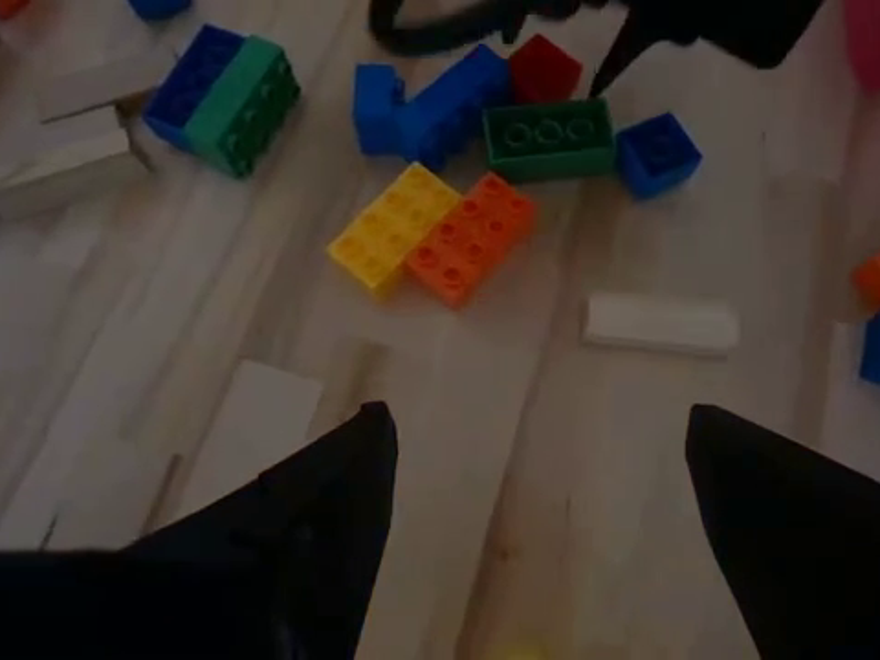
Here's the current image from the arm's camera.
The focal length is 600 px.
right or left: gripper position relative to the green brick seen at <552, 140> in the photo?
left
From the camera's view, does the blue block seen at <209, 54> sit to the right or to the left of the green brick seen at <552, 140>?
left
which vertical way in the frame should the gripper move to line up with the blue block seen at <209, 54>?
up
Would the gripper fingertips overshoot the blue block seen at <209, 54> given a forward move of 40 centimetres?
yes
